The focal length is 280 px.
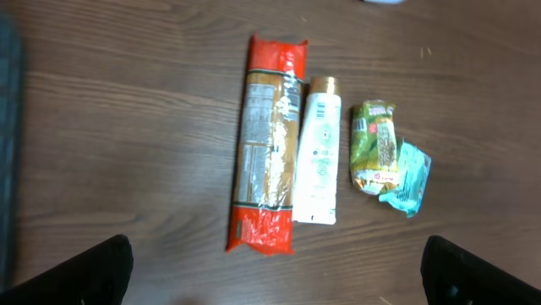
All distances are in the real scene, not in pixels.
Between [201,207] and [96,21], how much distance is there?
0.902 ft

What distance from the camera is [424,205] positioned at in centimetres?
48.4

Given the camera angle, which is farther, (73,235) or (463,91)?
(463,91)

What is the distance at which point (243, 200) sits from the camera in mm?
358

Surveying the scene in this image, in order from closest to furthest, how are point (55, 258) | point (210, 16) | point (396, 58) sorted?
point (55, 258), point (210, 16), point (396, 58)

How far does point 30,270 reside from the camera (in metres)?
0.310

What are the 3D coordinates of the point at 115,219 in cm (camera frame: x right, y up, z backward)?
(-19.4, -8.2, -33.8)

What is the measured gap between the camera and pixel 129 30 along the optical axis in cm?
35.9

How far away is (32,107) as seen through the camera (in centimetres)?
32.1

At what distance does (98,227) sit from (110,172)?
0.068m

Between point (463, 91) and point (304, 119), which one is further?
point (463, 91)

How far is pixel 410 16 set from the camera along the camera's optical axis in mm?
506

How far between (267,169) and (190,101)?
14.0 centimetres

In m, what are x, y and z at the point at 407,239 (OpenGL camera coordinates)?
(0.232, -0.147, -0.467)

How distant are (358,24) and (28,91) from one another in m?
0.485

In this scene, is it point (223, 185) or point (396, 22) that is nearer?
point (223, 185)

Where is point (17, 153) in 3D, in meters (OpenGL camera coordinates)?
(-0.293, 0.000, -0.313)

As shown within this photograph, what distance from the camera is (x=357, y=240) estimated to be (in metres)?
0.438

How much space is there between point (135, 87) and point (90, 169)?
116 millimetres

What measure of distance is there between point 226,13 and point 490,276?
425mm

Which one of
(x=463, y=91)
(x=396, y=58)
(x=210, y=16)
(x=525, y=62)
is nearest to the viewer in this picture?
(x=210, y=16)

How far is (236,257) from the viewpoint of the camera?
380mm

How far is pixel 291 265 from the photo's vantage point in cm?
40.2
